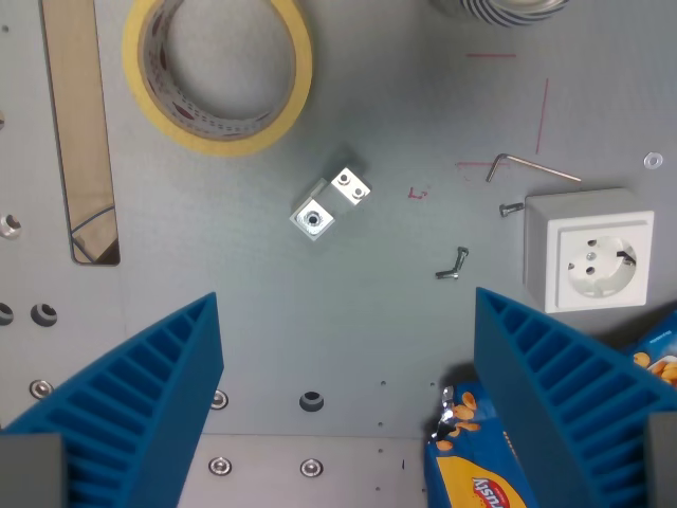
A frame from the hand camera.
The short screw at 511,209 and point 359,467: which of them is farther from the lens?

Point 359,467.

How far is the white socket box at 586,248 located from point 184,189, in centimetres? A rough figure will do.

Roughly 25 centimetres.

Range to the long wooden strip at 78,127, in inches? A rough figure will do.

Maybe 16 inches.

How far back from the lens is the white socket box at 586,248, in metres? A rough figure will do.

Roughly 0.39 metres.

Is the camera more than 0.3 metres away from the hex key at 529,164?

Yes.

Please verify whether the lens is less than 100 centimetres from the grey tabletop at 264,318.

Yes.

